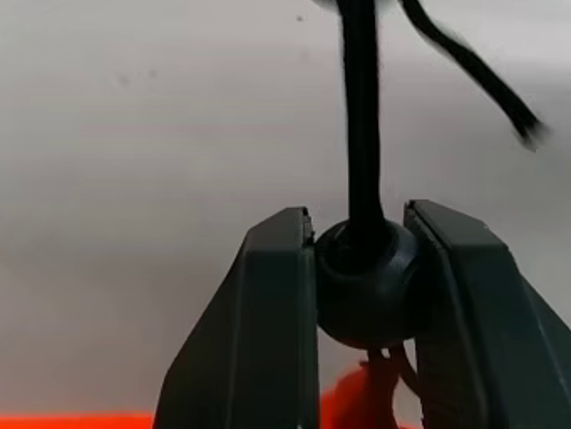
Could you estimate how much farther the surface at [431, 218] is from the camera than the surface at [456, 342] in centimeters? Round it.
Around 2 cm, I think.
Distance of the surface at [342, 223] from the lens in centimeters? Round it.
It's 10 cm away.
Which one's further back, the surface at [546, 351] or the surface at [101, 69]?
The surface at [101, 69] is deeper.
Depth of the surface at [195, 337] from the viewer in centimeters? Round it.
Around 7 cm.
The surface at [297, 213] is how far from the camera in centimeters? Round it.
Roughly 10 cm from the viewpoint.
